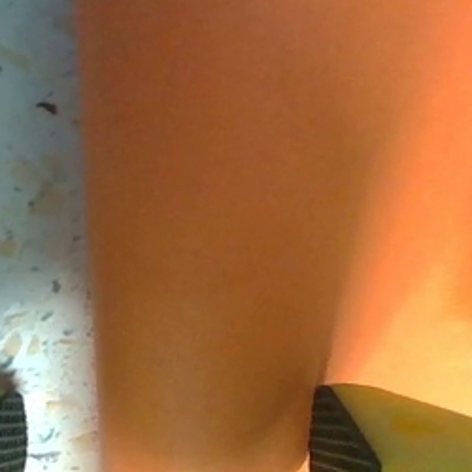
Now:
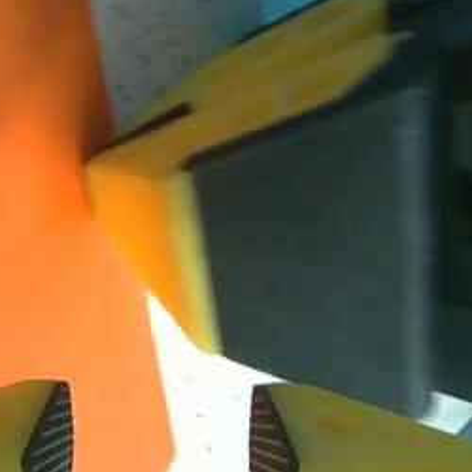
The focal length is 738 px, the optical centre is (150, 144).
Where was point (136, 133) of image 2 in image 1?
out of view
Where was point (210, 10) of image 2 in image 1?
out of view
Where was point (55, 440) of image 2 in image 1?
on the gripper
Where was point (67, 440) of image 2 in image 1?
on the gripper
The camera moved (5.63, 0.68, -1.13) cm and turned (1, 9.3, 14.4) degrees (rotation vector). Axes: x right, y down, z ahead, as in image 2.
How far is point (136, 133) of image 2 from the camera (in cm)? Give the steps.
Match in image 1: out of view, so can't triangulate
Depth by eye ≈ 14.0 cm
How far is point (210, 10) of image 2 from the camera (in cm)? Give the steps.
Match in image 1: out of view, so can't triangulate
Depth by eye ≈ 15.6 cm
